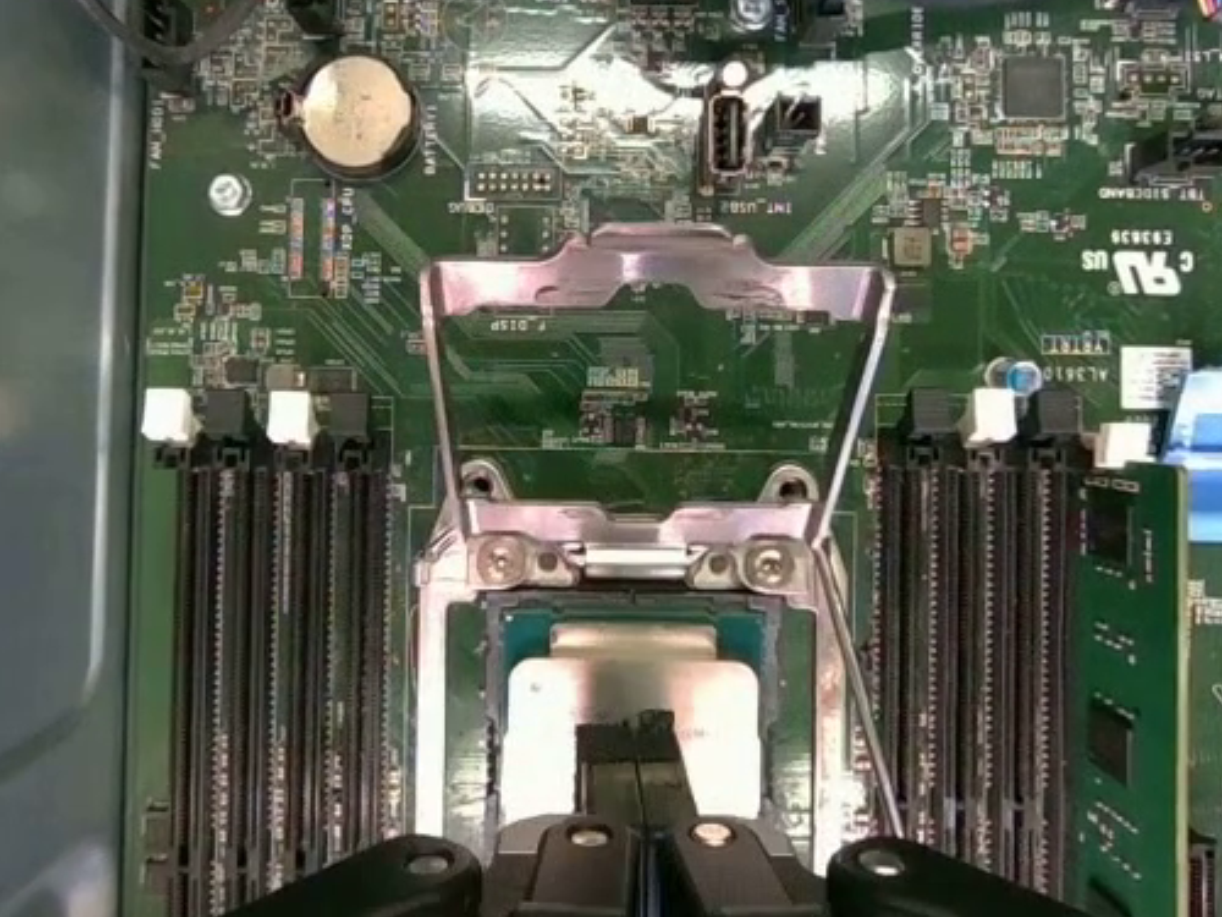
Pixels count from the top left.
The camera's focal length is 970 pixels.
How far should the jaws open to grab the chip at (1030, 79)? -> 1.1 centimetres
